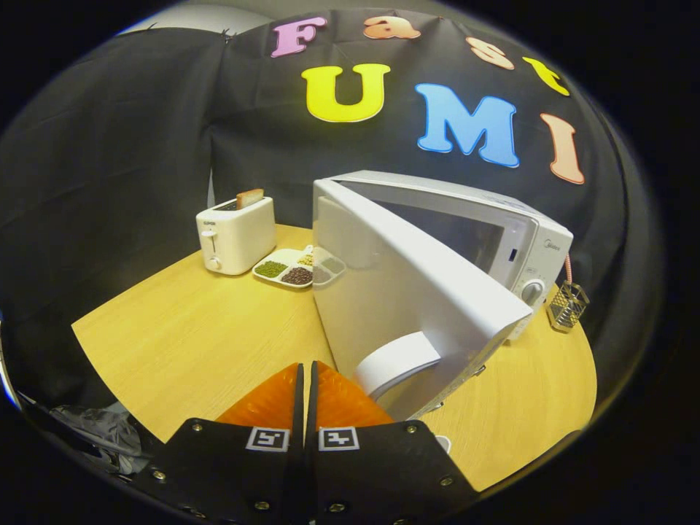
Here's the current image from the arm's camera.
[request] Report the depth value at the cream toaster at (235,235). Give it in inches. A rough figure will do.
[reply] Around 19in.
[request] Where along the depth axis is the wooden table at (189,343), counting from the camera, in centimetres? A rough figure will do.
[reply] Estimated at 31cm.
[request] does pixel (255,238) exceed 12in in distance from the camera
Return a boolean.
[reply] True
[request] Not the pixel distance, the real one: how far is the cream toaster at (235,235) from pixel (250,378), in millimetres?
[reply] The distance is about 349mm.
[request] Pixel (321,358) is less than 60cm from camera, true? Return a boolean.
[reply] True
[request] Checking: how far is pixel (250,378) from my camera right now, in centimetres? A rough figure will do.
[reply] Looks like 27cm.
